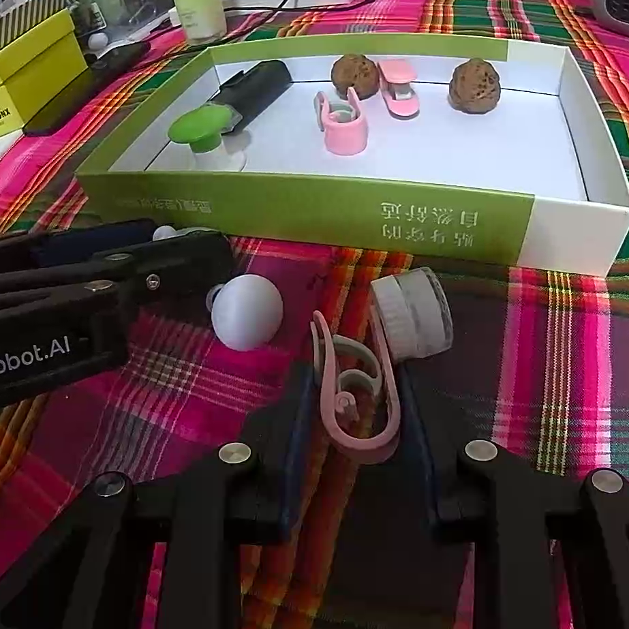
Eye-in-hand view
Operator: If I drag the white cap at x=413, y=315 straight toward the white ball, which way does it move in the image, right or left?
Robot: left
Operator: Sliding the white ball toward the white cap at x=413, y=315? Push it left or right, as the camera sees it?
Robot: right
